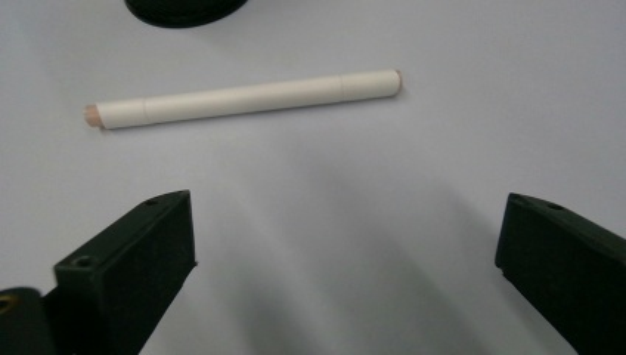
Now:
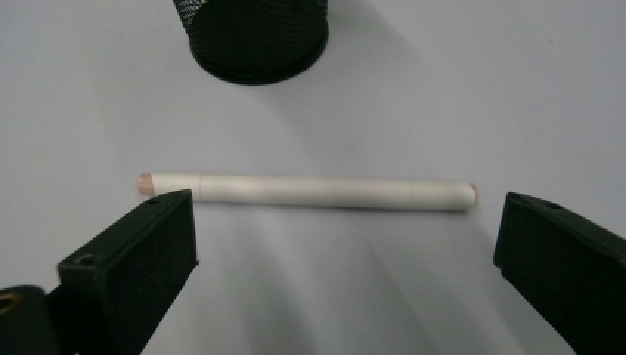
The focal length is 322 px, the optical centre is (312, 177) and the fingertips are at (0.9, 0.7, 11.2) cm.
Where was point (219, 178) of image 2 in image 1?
[161, 98]
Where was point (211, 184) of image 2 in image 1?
[155, 104]
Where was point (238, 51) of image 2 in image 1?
out of view
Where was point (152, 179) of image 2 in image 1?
[98, 109]
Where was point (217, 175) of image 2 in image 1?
[159, 96]
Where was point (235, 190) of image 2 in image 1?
[177, 108]
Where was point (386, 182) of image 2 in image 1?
[315, 79]
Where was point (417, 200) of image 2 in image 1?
[346, 90]
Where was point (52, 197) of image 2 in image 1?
out of view
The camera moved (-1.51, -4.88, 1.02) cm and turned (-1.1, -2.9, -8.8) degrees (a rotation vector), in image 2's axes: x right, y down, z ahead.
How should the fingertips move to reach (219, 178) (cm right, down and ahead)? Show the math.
Match in image 1: (161, 98)
Lens distortion: small
Corrected for the turn = (161, 98) rotated by (1.1, 2.9, 8.8) degrees = (194, 73)
Parallax in y = 73 − 178 = -105 px
Pixels from centre = 73 − 177 = -104 px
Depth = (focal length × move down − pixels from centre × move ahead) / parallax = (322 × (-4.88) − (-104) × 1.02) / (-105) = (-1571.36 − (-106.08)) / (-105) = -1465.28 / (-105) = 14.0 cm
Right of the camera = (x − centre x) × depth / focal length = (219 − 312) × 14.0 / 322 = -4.0 cm
Down from the camera = (y − centre y) × depth / focal length = (178 − 177) × 14.0 / 322 = 0.0 cm
Offset = (right, down, depth) − fingertips = (-4.0, 0.0, 14.0) − (0.9, 0.7, 11.2) = (-4.9, -0.7, 2.8) cm
Would closing now pinch that exact spot? no
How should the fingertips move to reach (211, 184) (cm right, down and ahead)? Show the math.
Match in image 1: (155, 104)
Lens distortion: small
Corrected for the turn = (155, 104) rotated by (1.1, 2.9, 8.8) degrees = (187, 78)
Parallax in y = 78 − 184 = -106 px
Pixels from centre = 78 − 177 = -99 px
Depth = (focal length × move down − pixels from centre × move ahead) / parallax = (322 × (-4.88) − (-99) × 1.02) / (-106) = (-1571.36 − (-100.98)) / (-106) = -1470.38 / (-106) = 13.9 cm
Right of the camera = (x − centre x) × depth / focal length = (211 − 312) × 13.9 / 322 = -4.4 cm
Down from the camera = (y − centre y) × depth / focal length = (184 − 177) × 13.9 / 322 = 0.3 cm
Offset = (right, down, depth) − fingertips = (-4.4, 0.3, 13.9) − (0.9, 0.7, 11.2) = (-5.3, -0.4, 2.7) cm
Would closing now pinch that exact spot? no
